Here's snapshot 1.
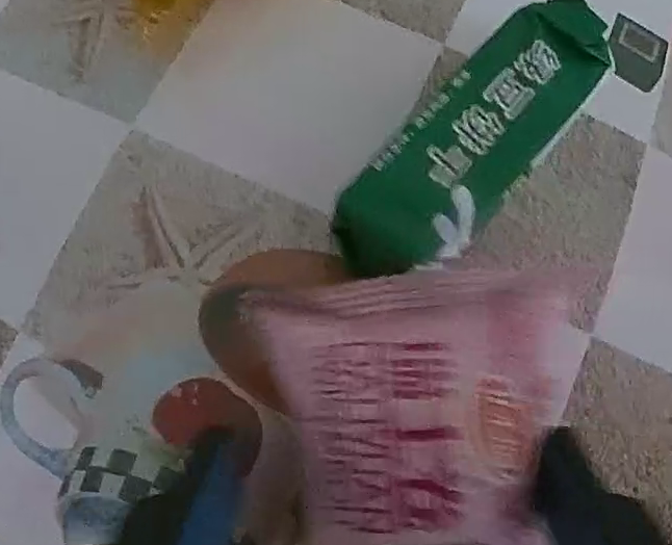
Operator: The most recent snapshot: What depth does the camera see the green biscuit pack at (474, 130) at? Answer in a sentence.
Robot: The distance from the camera to the green biscuit pack at (474, 130) is 12.2 centimeters.
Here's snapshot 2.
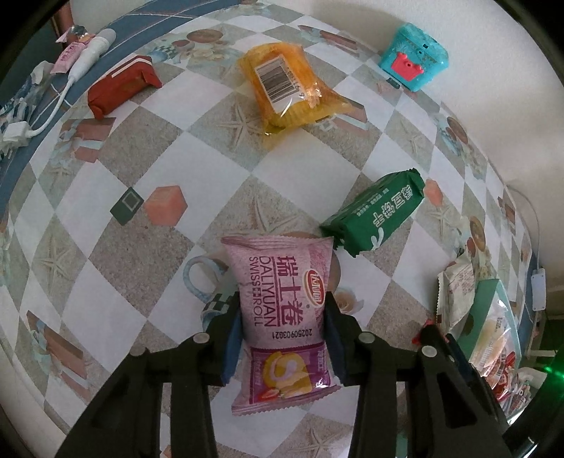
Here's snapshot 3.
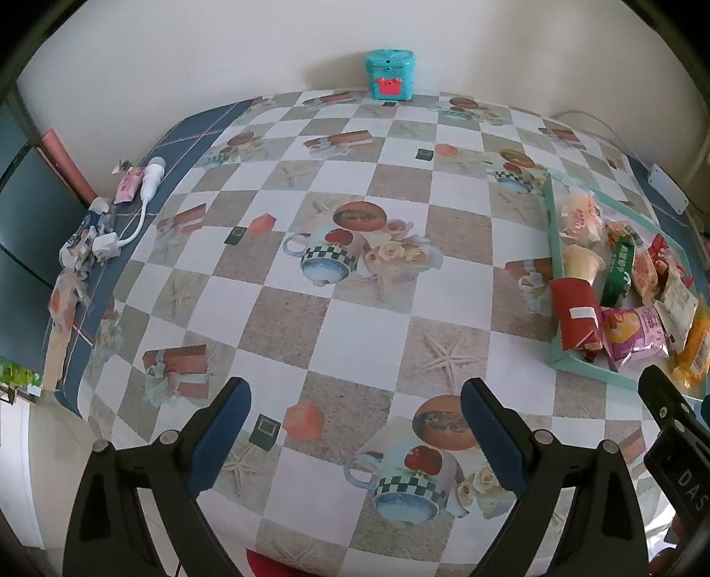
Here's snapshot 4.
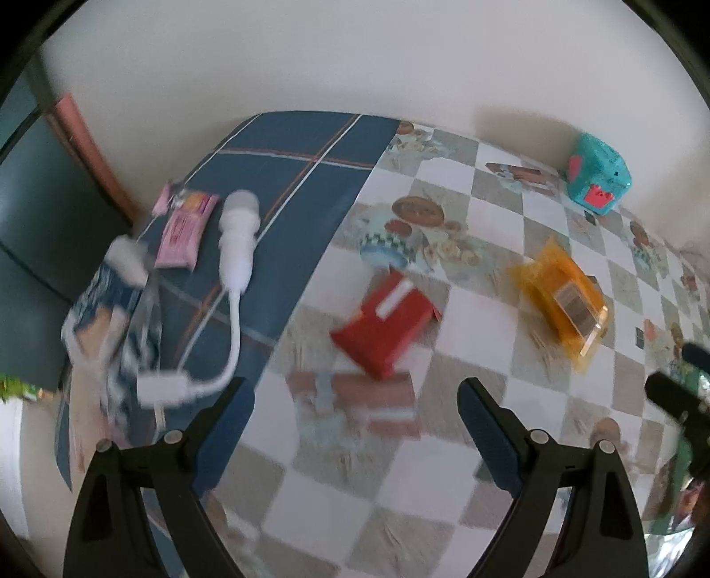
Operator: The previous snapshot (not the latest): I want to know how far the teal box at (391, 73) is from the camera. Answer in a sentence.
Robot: The range from the camera to the teal box at (391, 73) is 31.8 centimeters.
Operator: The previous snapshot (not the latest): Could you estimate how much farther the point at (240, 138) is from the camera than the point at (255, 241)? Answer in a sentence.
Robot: Measured from the camera, the point at (240, 138) sits behind the point at (255, 241) by 11.0 centimeters.
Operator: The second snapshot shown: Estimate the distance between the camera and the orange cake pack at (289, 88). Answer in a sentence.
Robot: The distance from the camera to the orange cake pack at (289, 88) is 11.5 centimeters.
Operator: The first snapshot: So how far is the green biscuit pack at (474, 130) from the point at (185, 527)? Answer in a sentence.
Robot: The point at (185, 527) lies at a distance from the green biscuit pack at (474, 130) of about 8.9 centimeters.
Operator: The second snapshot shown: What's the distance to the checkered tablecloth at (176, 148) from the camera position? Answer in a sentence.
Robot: The camera is separated from the checkered tablecloth at (176, 148) by 13.7 centimeters.
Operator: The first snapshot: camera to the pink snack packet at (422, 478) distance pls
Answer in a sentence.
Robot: The depth of the pink snack packet at (422, 478) is 10.6 centimeters.
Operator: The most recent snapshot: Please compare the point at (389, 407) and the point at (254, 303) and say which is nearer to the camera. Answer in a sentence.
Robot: Between the point at (389, 407) and the point at (254, 303), the lens is nearest to the point at (389, 407).
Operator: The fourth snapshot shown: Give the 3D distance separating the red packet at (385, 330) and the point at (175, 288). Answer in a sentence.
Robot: The vector from the red packet at (385, 330) to the point at (175, 288) has a length of 21.7 centimeters.
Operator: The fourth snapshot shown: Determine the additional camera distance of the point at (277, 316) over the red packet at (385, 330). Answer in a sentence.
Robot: How much farther the point at (277, 316) is than the red packet at (385, 330) from the camera: 3.8 centimeters.
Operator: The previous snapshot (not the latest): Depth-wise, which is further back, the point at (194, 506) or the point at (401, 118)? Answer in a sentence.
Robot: Of the two, the point at (194, 506) and the point at (401, 118), the farther is the point at (401, 118).
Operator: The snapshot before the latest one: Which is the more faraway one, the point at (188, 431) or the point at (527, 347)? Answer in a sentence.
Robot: Looking at the point at (188, 431) and the point at (527, 347), the one further back is the point at (527, 347).
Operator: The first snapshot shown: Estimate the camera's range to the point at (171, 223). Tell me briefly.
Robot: The point at (171, 223) sits 15.7 centimeters from the camera.
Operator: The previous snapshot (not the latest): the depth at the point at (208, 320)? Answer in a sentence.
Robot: In camera coordinates, the point at (208, 320) has a depth of 22.9 centimeters.
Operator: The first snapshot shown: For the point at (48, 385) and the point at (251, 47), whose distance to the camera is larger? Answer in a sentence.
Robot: When the point at (48, 385) and the point at (251, 47) are compared by camera distance, the farther is the point at (251, 47).
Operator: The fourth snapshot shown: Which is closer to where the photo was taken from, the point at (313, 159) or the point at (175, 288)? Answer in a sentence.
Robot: Comparing the point at (313, 159) with the point at (175, 288), the nearer to the camera is the point at (175, 288).
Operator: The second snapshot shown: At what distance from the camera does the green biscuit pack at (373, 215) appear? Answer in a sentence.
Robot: From the look of it, the green biscuit pack at (373, 215) is 11.3 centimeters from the camera.
